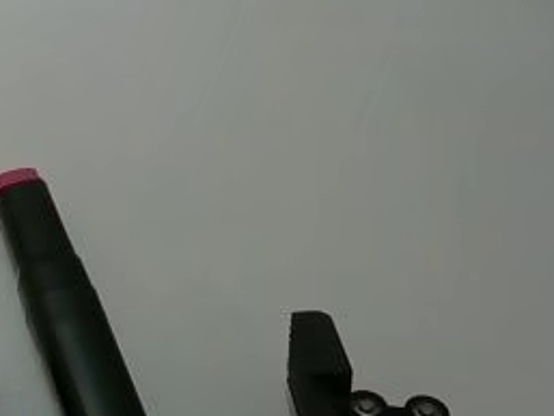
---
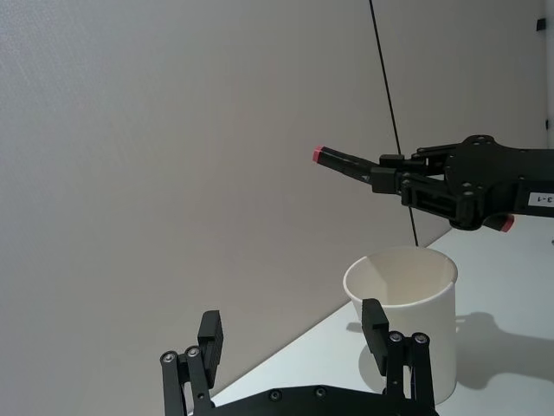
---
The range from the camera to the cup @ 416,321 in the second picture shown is 9.3 inches.
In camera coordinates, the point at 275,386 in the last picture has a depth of 13.9 inches.
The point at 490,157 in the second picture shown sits 8.8 inches from the camera.
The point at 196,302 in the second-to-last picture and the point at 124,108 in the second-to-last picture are 2.7 inches apart.
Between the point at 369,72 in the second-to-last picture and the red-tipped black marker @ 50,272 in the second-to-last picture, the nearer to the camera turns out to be the red-tipped black marker @ 50,272 in the second-to-last picture.
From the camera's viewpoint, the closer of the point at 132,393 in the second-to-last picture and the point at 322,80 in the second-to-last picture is the point at 132,393 in the second-to-last picture.
